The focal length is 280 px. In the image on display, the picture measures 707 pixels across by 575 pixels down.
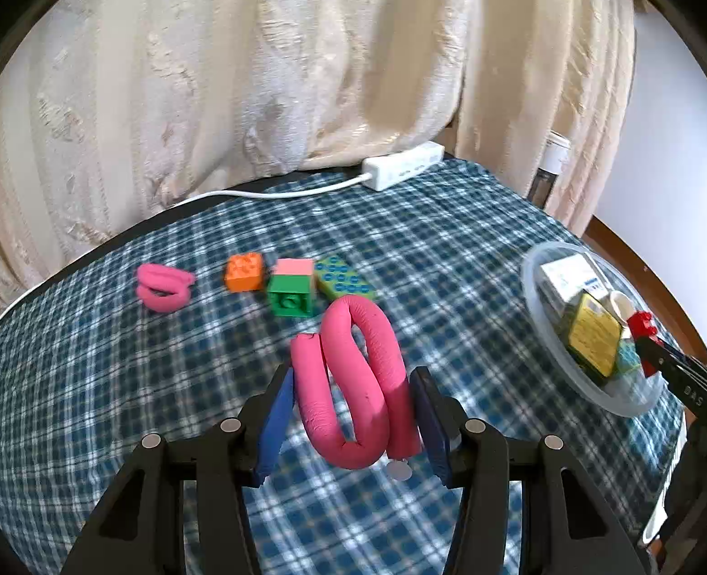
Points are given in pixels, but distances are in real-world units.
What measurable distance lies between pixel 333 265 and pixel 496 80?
53.6 centimetres

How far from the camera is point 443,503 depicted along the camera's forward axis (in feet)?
0.426

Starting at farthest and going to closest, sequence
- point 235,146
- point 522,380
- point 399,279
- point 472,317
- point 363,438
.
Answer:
point 235,146 → point 399,279 → point 472,317 → point 522,380 → point 363,438

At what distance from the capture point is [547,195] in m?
0.590

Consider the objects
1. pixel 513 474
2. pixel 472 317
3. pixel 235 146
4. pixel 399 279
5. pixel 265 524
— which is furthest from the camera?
pixel 235 146

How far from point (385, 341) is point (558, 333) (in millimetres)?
173

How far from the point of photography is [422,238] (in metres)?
0.310

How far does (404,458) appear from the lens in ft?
0.313

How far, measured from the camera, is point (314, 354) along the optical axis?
113 mm

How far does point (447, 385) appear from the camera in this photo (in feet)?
0.617

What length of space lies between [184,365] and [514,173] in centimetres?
66.9

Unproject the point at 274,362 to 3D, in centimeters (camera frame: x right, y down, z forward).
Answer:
(-6.0, 5.6, 19.9)

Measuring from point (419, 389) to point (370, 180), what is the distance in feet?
1.102

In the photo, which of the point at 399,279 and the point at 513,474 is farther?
the point at 399,279

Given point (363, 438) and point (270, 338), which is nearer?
point (363, 438)

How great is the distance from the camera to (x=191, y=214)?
1.124 feet

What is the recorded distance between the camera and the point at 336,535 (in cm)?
11.6

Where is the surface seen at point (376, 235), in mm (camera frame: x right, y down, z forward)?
(26, -58, 307)

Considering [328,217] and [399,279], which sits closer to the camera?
[399,279]

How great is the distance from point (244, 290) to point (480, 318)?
8.57 inches

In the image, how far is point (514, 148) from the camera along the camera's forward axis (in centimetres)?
47.2

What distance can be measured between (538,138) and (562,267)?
0.376m

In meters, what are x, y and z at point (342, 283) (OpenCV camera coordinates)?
(-0.010, -0.003, 0.236)
